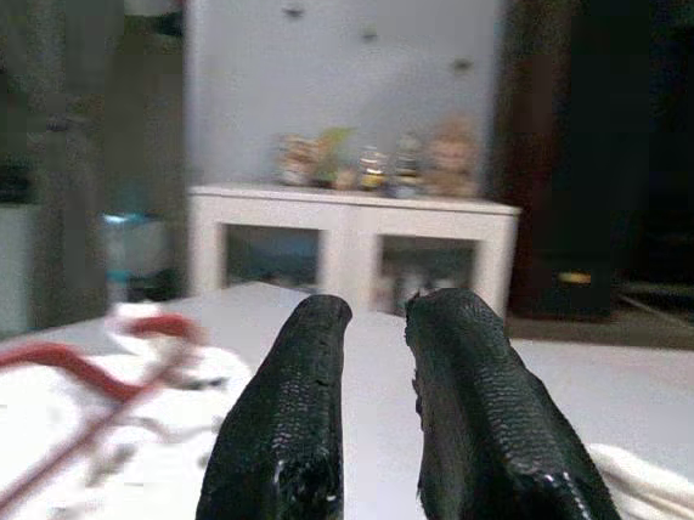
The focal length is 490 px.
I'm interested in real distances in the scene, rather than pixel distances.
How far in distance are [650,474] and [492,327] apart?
439 mm

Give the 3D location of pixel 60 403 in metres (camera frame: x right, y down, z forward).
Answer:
(-0.224, 0.112, 0.377)

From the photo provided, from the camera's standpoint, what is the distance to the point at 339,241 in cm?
119.0

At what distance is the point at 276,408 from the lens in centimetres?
6.3

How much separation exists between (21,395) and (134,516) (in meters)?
0.223

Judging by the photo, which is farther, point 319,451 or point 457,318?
point 457,318

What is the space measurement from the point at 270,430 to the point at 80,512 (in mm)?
343

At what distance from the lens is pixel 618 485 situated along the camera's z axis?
0.437m

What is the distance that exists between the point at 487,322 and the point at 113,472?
379 millimetres

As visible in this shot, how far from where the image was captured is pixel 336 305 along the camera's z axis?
94 mm

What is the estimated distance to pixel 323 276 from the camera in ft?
3.981

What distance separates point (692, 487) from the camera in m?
0.385

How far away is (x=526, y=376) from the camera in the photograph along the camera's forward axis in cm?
6.9

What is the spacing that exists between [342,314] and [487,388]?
0.035 metres

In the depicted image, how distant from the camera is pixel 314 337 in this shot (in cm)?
7.9

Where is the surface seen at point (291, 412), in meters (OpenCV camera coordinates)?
(-0.007, 0.019, 0.062)

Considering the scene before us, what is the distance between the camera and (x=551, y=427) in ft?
0.198

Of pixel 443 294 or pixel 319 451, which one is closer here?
pixel 319 451

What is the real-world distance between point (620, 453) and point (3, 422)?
52.3 cm

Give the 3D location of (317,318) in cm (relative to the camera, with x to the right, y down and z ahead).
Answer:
(-0.5, 1.0, 8.7)
